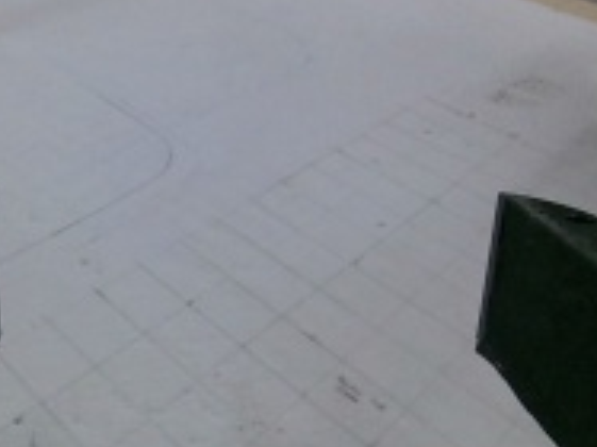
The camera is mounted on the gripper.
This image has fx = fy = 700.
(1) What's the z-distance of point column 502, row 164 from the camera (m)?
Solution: 0.333 meters
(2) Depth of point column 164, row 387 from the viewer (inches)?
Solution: 7.9 inches
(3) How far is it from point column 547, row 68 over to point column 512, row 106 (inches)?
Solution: 2.4 inches
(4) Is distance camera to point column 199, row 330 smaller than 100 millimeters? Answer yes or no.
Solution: no
